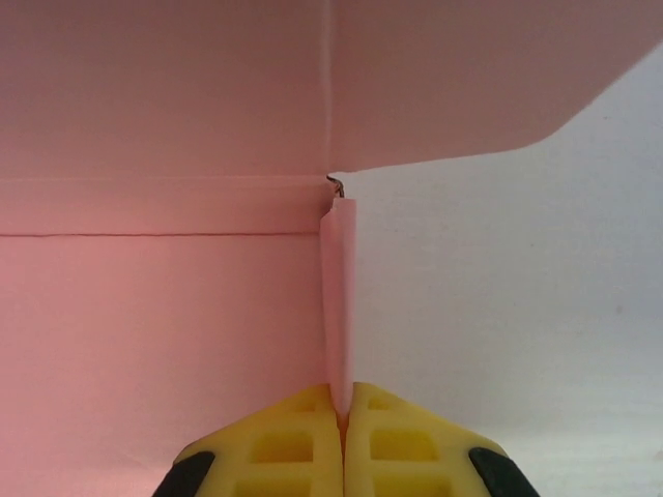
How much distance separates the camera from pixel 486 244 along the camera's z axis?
0.121m

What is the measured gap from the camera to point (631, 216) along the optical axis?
0.405 ft

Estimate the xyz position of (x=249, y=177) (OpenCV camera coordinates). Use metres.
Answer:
(-0.025, -0.021, 0.119)

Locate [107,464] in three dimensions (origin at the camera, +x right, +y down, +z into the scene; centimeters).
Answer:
(-6.5, 6.2, 11.5)

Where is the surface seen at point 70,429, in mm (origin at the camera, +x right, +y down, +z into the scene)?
(-76, 52, 115)

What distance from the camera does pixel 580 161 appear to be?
124 millimetres

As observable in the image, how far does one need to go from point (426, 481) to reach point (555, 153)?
0.106 meters

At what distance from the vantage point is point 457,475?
0.057 m

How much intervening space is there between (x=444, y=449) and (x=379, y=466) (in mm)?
12

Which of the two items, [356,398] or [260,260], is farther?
[260,260]

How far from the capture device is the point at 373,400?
0.271 feet

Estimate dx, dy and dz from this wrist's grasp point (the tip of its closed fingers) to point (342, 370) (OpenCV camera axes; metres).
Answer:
(0.001, -0.001, 0.021)

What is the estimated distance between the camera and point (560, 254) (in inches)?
4.80

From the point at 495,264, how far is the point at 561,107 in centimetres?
5.3

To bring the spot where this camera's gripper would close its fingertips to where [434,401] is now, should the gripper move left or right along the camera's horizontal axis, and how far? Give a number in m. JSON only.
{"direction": "right", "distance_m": 0.028}

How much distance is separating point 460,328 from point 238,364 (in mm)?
66

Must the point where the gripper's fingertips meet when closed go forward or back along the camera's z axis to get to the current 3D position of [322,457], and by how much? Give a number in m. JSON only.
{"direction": "back", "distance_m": 0.031}

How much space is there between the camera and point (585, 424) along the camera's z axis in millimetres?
119

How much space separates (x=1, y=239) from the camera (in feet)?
0.391

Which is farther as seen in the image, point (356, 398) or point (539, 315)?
point (539, 315)

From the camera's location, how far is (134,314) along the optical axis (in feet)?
0.389

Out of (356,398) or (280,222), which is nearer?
(356,398)

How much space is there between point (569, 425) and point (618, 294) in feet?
0.138

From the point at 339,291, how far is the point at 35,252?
0.091m

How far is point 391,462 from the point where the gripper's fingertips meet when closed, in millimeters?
34
